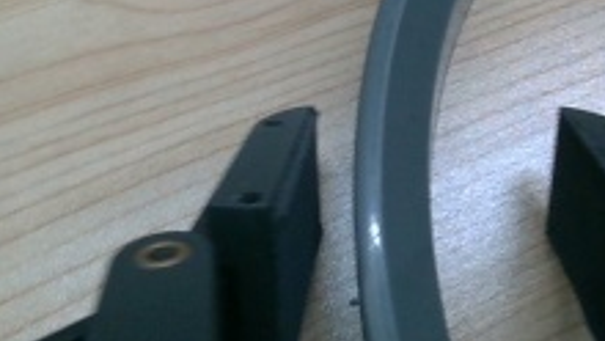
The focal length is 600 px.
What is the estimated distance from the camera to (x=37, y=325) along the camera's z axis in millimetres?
111

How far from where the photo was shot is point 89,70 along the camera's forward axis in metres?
0.129

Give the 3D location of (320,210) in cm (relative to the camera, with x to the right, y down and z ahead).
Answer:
(0.4, 0.7, 10.9)

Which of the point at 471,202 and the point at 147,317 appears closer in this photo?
the point at 147,317

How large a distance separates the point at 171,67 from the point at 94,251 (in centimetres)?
3.9

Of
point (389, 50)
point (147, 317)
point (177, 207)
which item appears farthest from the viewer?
point (177, 207)

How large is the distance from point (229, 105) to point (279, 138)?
0.034 metres

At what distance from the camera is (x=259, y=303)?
0.255ft

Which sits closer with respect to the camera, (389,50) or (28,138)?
(389,50)

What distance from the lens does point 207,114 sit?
0.122 meters

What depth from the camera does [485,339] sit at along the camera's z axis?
0.325ft

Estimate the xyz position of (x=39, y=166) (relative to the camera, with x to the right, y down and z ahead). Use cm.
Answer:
(-4.9, -0.1, 12.2)

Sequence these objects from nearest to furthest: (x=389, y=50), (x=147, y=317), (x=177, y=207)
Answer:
(x=147, y=317) → (x=389, y=50) → (x=177, y=207)

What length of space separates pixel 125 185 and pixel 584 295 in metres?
0.084

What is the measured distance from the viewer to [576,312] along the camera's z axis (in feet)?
0.323

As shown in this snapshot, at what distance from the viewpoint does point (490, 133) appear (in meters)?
0.112

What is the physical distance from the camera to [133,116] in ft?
0.406

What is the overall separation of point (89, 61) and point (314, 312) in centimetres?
7.0

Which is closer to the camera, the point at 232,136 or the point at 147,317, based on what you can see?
the point at 147,317

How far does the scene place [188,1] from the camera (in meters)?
0.132

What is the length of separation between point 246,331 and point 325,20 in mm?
72

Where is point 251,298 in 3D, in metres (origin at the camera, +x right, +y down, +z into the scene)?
(-0.006, 0.016, 0.078)
